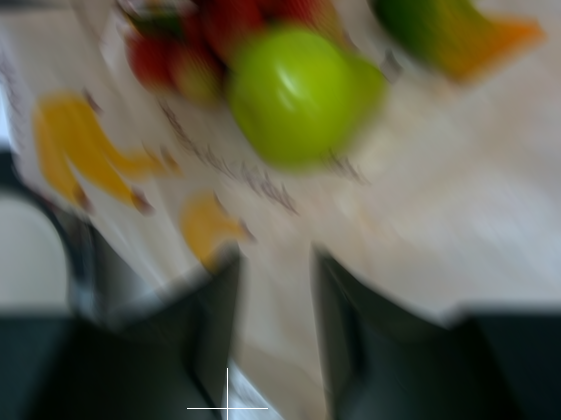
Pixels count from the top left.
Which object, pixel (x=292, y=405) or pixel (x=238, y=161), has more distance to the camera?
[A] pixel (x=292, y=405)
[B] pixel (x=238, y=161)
B
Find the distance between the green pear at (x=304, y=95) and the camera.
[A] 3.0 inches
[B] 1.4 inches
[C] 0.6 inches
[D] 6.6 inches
D
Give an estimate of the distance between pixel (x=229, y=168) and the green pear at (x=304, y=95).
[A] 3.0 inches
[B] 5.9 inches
A
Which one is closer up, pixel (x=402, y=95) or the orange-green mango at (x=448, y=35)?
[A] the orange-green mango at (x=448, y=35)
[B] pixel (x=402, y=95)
A
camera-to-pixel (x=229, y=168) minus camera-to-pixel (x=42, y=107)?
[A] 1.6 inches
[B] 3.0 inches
B
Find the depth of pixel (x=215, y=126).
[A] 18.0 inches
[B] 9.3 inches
B
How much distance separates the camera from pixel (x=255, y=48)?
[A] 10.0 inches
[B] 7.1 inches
B
